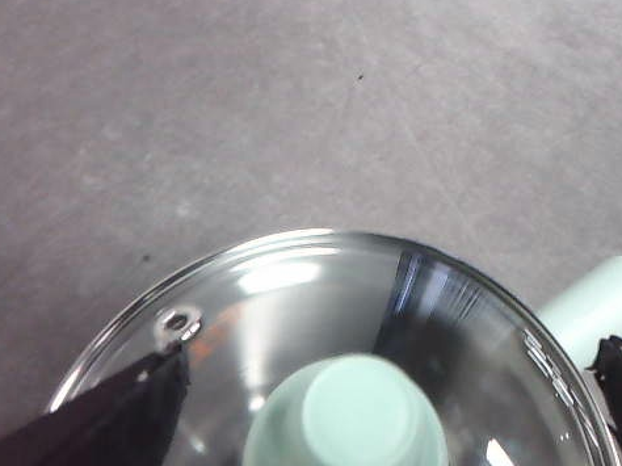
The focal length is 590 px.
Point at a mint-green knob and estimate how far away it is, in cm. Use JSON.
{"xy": [345, 449], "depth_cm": 14.2}
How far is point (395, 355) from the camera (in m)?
0.200
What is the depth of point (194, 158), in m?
0.407
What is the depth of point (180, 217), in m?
0.376
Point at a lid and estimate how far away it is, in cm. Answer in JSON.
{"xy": [267, 313], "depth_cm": 19.2}
